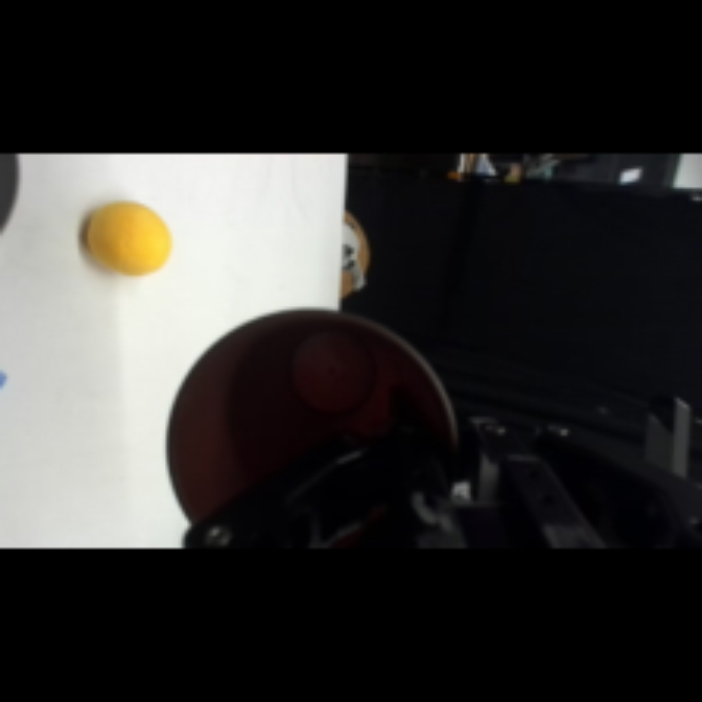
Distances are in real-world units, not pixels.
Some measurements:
**Work out how far the spot at x=20, y=465 is from the spot at x=653, y=267.**
Looks like 157 cm.

**What depth does the camera see the spot at x=477, y=252 at?**
Close to 135 cm.

**Tell me how far into the scene the spot at x=302, y=477 sits, measured from the camera.**
The depth is 10 cm.

**If I'm looking through this camera, how far away is the spot at x=120, y=402?**
Its depth is about 40 cm.

**camera to the spot at x=465, y=286 distance pls**
Approximately 139 cm.

